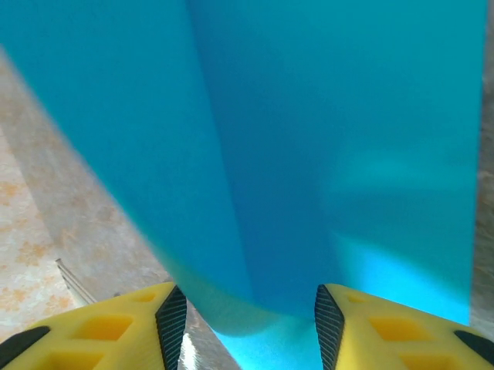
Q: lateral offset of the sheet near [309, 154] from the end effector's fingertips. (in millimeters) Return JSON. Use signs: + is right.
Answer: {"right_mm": 20}
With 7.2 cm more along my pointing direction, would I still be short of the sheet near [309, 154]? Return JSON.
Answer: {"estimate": false}
